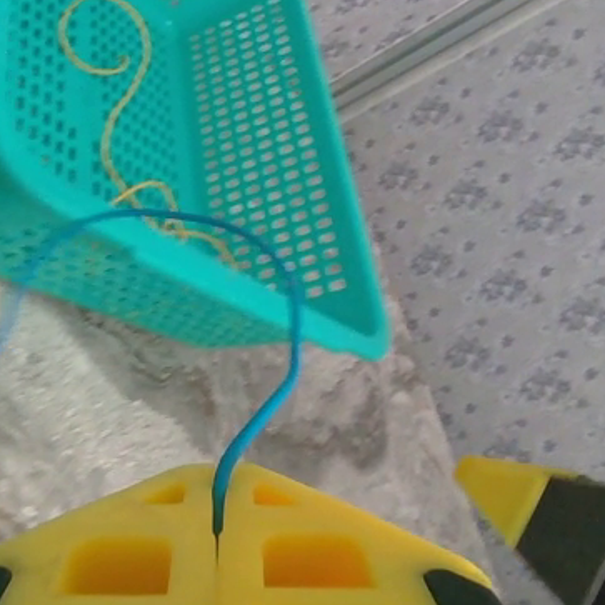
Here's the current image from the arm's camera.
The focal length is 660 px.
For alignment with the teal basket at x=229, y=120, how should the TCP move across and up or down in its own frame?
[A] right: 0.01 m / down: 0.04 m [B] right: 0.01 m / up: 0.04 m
[A] right: 0.01 m / down: 0.04 m
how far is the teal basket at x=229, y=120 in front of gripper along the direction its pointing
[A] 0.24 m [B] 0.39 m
[B] 0.39 m
